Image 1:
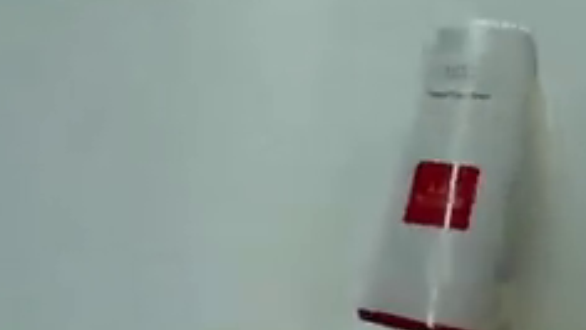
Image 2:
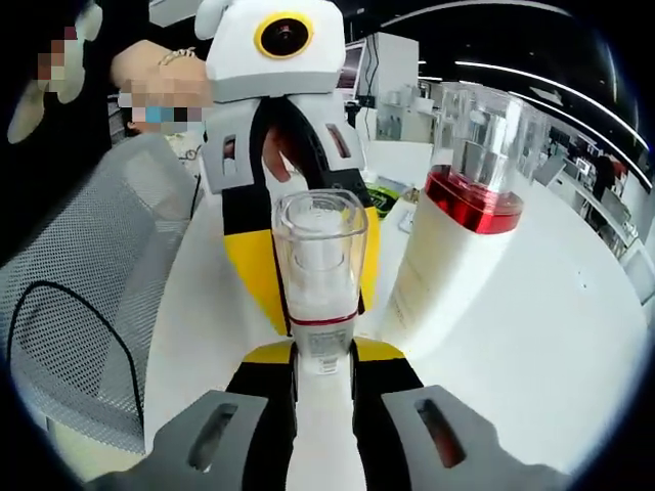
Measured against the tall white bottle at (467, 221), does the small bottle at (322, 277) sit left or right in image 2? left
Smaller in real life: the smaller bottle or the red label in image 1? the red label
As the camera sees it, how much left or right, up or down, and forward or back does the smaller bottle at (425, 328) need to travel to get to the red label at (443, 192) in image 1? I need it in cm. right: 0.5 cm; up: 2.6 cm; forward: 1.7 cm
